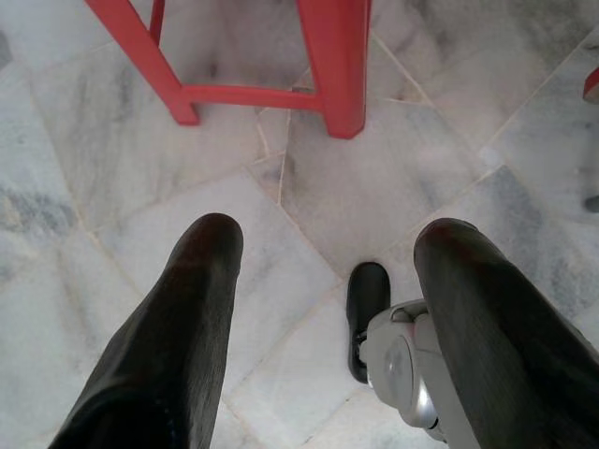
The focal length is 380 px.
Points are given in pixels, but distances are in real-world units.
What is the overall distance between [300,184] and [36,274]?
0.520 m

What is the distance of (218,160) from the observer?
0.682 m

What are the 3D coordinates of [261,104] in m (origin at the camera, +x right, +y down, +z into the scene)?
(-0.063, -0.175, 0.567)

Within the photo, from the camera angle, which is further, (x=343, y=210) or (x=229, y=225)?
(x=343, y=210)

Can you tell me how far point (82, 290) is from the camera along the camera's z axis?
0.691 meters

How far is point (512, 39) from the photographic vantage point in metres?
0.657

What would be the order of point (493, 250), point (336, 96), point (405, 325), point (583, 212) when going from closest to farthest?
point (493, 250), point (405, 325), point (336, 96), point (583, 212)

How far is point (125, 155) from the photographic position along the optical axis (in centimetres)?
69.7

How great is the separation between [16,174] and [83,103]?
0.187 meters

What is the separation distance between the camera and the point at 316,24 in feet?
1.198

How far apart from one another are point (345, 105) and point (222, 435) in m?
0.585

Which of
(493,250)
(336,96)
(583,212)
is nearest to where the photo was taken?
(493,250)

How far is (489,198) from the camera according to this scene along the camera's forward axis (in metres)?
0.645

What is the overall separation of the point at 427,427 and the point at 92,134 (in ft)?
2.370

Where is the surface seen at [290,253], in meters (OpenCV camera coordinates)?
(-0.023, 0.055, 0.662)

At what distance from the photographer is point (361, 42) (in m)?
0.430

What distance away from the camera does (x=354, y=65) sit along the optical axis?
0.456 meters

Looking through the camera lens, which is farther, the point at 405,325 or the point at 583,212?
the point at 583,212

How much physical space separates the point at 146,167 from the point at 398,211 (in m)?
0.459

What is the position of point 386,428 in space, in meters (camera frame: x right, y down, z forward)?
(0.138, 0.349, 0.633)

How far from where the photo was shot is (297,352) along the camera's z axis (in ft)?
2.135

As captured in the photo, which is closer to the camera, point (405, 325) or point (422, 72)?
point (405, 325)

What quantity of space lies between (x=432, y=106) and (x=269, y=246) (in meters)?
0.376
